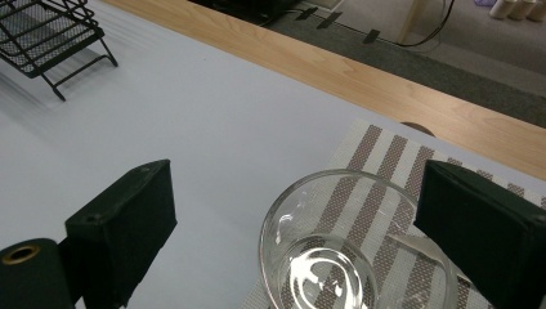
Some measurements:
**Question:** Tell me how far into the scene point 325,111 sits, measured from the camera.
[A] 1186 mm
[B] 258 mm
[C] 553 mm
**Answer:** B

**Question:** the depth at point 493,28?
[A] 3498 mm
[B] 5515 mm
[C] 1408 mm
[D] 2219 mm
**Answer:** C

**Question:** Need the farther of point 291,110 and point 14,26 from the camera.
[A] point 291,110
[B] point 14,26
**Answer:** B

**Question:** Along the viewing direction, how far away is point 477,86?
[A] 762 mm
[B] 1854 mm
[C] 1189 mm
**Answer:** C

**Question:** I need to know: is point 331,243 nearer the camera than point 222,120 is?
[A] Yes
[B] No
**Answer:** A

